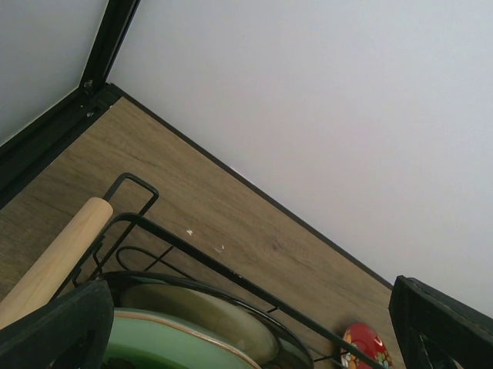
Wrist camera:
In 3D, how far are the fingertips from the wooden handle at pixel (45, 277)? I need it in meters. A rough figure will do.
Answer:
0.13 meters.
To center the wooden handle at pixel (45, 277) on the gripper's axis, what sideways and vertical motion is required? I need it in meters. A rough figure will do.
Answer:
0.11 meters left, 0.04 meters down.
